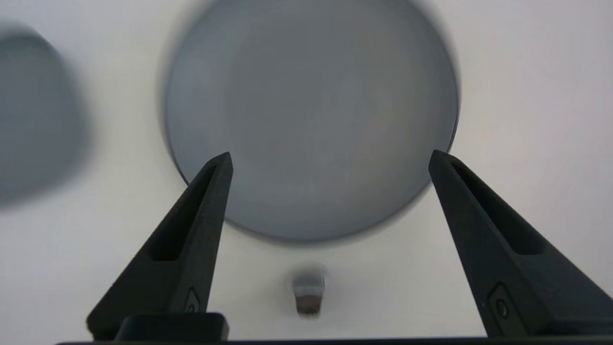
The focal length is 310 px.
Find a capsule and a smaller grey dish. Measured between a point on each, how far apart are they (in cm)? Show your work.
Capsule: pixel (308, 292), depth ≈ 23.4 cm
Smaller grey dish: pixel (34, 115), depth ≈ 26.7 cm
Offset across the image ≈ 27.8 cm
Depth offset = 26.7 - 23.4 = 3.3 cm
Distance = sqrt(offset across the image^2 + depth offset^2) = sqrt(27.8^2 + 3.3^2) = 28.0 cm
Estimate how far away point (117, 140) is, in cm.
26.5
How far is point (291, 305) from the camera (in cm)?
24.3
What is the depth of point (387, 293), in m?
0.24
